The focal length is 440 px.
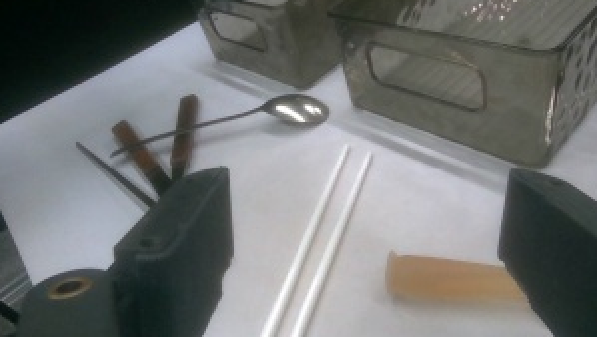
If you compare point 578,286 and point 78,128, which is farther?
point 78,128

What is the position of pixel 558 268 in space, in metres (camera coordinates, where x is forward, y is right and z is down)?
(0.078, 0.049, 0.019)

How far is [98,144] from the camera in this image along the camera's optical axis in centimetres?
39.8

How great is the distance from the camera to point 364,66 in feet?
0.96

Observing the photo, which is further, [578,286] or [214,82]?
[214,82]

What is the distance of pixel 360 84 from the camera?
310mm

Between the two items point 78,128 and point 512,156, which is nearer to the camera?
point 512,156

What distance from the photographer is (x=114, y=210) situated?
0.32m

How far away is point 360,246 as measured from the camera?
236 mm

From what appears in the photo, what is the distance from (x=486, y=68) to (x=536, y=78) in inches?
0.98

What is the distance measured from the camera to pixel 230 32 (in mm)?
407

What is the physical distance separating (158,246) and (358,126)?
0.26 metres

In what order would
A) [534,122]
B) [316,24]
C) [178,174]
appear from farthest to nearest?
[316,24]
[178,174]
[534,122]

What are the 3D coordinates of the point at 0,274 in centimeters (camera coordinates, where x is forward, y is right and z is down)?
(130.0, -85.1, 30.4)

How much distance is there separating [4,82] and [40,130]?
83.3 centimetres

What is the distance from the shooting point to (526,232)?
0.290ft

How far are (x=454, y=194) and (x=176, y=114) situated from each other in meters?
0.26

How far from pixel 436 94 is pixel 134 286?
26.1 cm

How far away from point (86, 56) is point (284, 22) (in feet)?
3.27

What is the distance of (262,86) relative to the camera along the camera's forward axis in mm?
398

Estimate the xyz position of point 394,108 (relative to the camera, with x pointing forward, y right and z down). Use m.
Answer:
(0.297, 0.067, -0.042)

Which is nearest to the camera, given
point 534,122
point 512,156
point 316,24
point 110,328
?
point 110,328

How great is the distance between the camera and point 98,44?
3.778 feet
